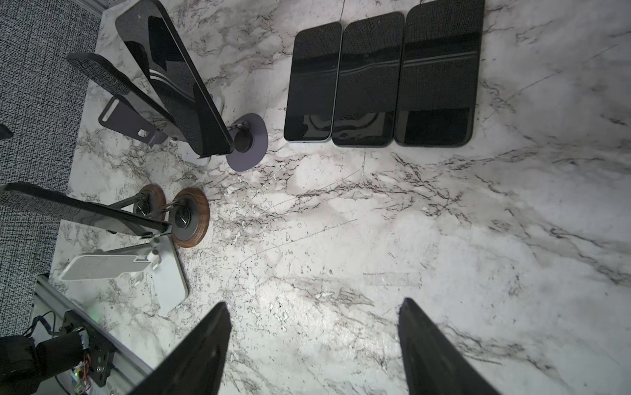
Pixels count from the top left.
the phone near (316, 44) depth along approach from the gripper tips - 0.282 meters
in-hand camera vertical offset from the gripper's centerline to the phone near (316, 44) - 0.116 meters up
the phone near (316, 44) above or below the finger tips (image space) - above
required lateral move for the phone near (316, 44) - right
